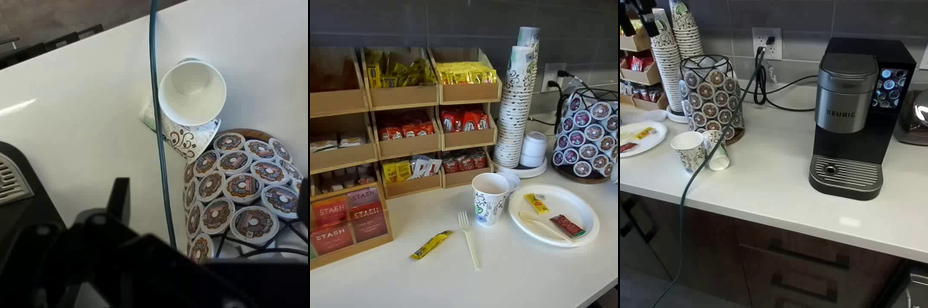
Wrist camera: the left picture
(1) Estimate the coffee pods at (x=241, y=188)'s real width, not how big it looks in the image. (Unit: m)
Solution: ~0.044 m
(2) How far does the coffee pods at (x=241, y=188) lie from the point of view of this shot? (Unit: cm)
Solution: ~39.1 cm
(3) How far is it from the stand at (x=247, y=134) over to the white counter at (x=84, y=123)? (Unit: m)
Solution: ~0.282 m
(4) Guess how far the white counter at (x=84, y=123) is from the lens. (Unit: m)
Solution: ~0.561 m
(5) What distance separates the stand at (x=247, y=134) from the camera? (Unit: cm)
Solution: ~51.9 cm
